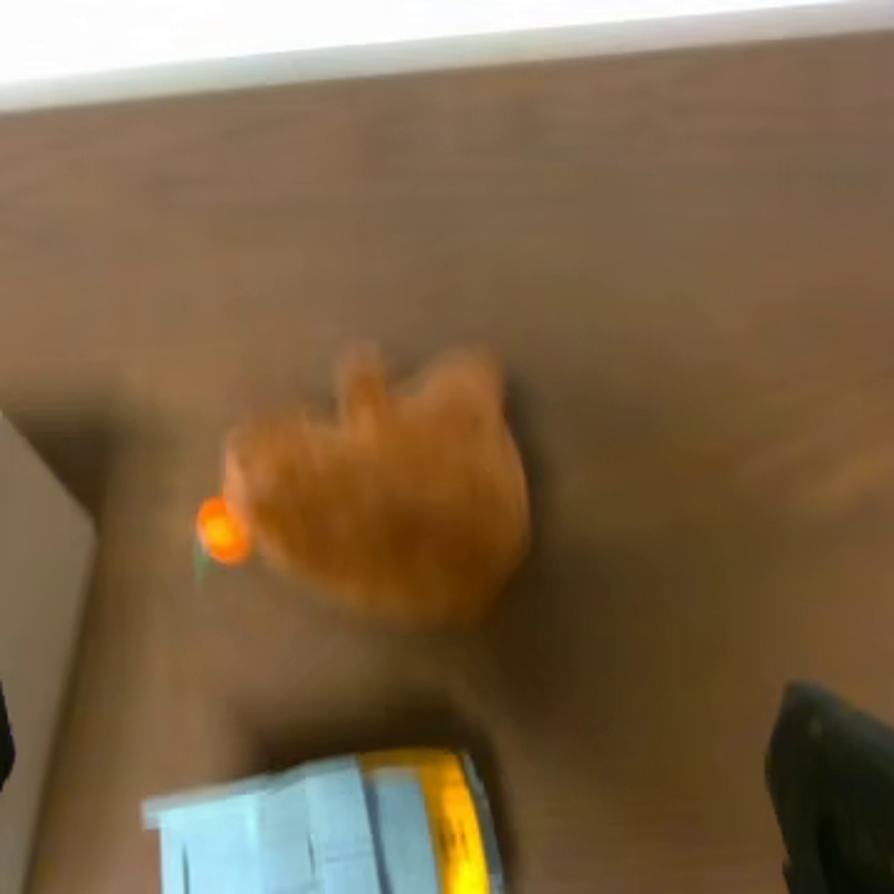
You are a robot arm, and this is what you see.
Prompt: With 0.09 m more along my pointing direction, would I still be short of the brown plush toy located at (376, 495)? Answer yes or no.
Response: yes

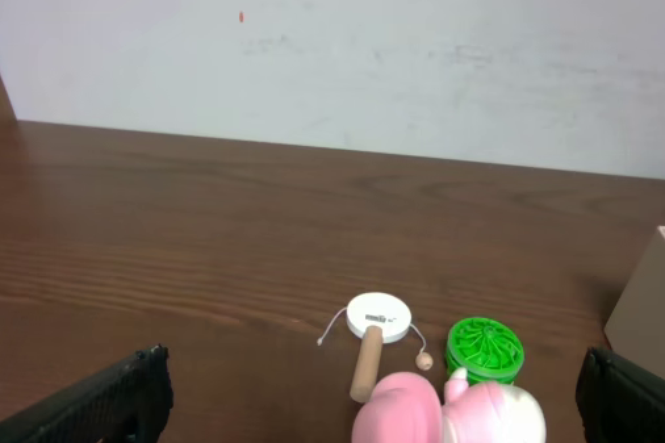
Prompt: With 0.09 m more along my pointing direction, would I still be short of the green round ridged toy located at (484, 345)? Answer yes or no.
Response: yes

